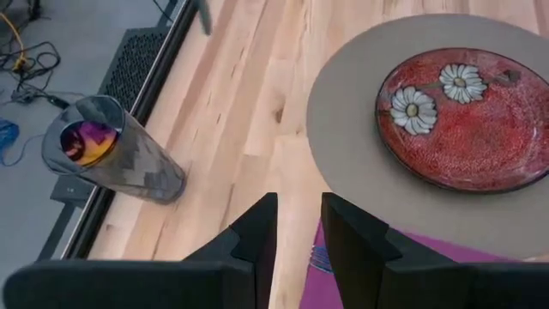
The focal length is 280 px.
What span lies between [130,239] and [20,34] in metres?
2.625

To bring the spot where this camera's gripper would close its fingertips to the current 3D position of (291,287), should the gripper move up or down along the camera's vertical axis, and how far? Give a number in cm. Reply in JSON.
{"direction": "down", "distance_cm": 13.2}

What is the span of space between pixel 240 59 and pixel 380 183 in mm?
312

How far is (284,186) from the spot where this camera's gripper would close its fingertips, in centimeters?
26.6

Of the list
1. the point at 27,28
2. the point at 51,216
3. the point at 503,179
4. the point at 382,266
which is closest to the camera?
the point at 382,266

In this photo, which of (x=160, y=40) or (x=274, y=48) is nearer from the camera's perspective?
(x=274, y=48)

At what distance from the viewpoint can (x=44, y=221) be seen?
1.381 m

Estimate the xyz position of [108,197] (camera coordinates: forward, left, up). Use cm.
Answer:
(41.3, 25.2, -6.0)

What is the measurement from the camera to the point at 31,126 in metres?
1.669

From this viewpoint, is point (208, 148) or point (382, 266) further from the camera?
point (208, 148)

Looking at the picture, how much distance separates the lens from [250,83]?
1.504ft

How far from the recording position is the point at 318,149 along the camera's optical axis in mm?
387

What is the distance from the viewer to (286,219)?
356mm

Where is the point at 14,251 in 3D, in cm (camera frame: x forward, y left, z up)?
(133.8, 127.5, -45.8)

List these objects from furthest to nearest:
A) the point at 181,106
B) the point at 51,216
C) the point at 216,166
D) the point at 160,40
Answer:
the point at 51,216
the point at 160,40
the point at 181,106
the point at 216,166

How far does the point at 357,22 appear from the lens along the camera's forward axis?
0.474 meters

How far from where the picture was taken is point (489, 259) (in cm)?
28.4

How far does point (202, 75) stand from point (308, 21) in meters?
0.212

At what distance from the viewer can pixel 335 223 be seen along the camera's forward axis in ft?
0.295

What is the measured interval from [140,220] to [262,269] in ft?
1.259

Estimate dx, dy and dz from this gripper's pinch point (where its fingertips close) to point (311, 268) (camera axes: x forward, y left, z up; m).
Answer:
(0.205, -0.030, -0.107)

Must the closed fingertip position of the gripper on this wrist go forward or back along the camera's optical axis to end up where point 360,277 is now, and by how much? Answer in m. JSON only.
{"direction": "back", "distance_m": 0.037}

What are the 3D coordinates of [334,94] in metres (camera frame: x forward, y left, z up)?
(0.419, -0.086, 0.094)

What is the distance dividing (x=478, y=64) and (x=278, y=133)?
291 mm

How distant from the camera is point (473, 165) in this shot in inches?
12.99

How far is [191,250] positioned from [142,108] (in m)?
0.251

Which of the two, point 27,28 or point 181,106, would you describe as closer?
point 181,106
